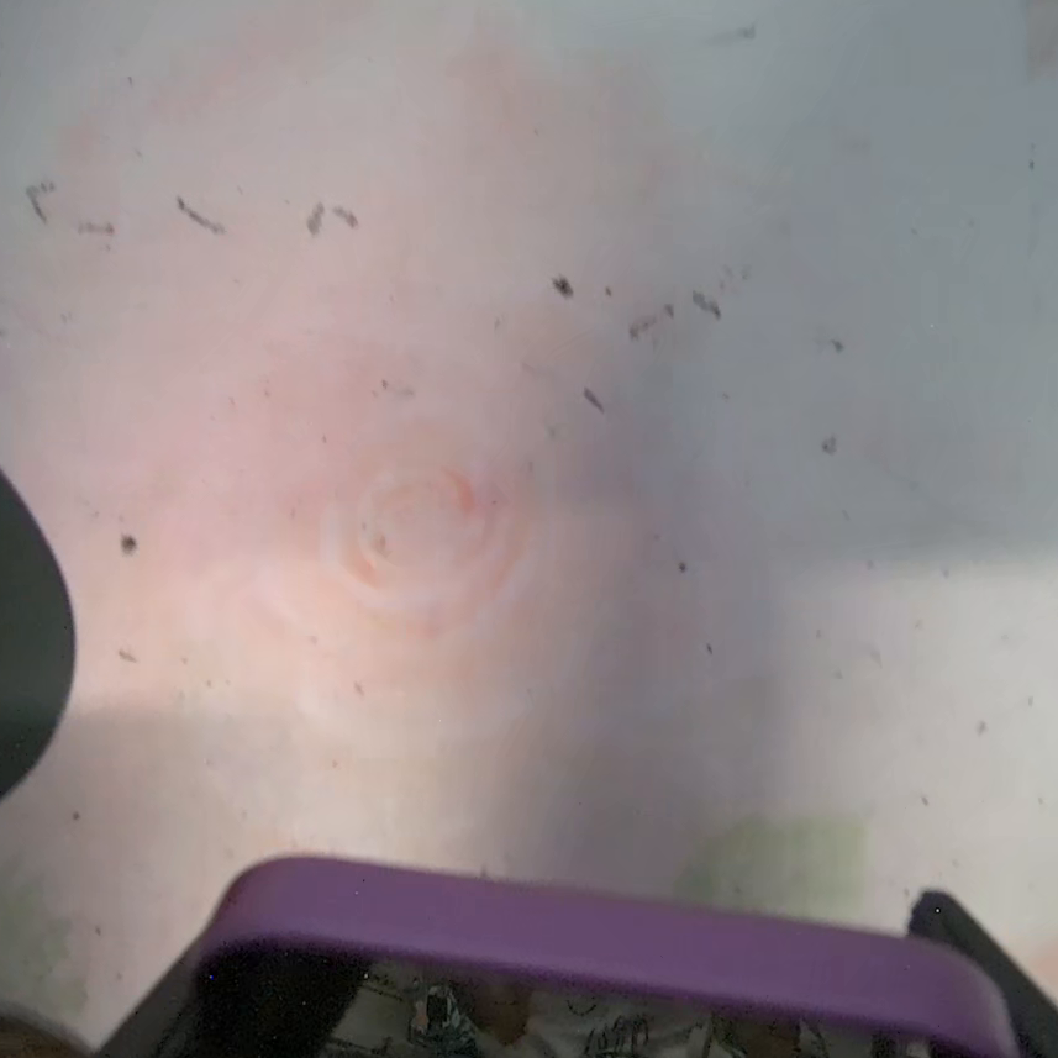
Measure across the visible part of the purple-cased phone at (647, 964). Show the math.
True span ≈ 6.3 cm
Endpoints: (221, 900), (1009, 1019)
Apparent span = √((1009 - 221)² + (1019 - 900)²) = 797 px
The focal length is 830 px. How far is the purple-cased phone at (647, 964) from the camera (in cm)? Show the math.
Distance = focal length · true span / apparent span = 830 · 6.3 / 797 = 6.6 cm
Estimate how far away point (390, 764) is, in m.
0.158
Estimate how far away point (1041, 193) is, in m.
0.150
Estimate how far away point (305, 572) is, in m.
0.158
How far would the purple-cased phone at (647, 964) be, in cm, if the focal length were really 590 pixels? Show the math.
Distance = focal length · true span / apparent span = 590 · 6.3 / 797 = 4.7 cm
